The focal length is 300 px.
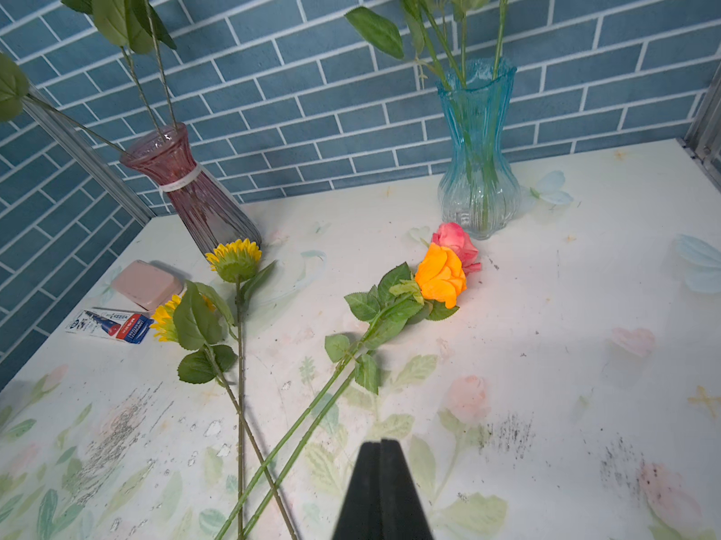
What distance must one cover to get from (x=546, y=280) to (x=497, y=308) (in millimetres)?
72

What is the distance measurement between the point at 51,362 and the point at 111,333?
133mm

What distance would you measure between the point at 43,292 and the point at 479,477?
876mm

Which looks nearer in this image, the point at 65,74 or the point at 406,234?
the point at 406,234

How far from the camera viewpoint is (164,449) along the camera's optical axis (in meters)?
0.381

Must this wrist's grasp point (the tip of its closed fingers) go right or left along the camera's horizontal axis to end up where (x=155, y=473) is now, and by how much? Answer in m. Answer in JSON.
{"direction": "left", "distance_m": 0.247}

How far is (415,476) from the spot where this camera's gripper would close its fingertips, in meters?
0.233

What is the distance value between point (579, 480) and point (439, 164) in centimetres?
50.9

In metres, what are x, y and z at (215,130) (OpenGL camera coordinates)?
(-0.297, 0.268, -0.653)

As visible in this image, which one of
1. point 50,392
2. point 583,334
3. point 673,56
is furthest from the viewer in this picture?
point 50,392

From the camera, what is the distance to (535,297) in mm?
362

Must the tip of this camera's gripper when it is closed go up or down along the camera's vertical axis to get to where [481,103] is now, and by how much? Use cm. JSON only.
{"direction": "up", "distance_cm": 21.8}

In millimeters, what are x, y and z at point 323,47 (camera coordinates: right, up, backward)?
(-58, 336, -509)

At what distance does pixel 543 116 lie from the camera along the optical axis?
1.644 ft

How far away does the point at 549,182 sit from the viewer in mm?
474

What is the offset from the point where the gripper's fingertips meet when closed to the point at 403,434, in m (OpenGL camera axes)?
(0.041, -0.106, -0.215)

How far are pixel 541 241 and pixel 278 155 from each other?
20.85 inches

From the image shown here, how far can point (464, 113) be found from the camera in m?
0.340

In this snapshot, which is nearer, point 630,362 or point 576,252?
point 630,362

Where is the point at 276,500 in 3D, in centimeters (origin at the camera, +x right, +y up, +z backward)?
(-8.5, -21.9, -30.5)

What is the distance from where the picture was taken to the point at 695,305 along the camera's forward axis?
0.994ft

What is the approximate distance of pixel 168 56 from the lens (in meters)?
0.565

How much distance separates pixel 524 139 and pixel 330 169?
1.237ft

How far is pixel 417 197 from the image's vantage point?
21.71 inches

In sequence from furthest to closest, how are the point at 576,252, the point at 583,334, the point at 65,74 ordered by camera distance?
the point at 65,74
the point at 576,252
the point at 583,334

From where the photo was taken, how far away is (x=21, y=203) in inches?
25.40

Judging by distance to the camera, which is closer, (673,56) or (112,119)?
(673,56)
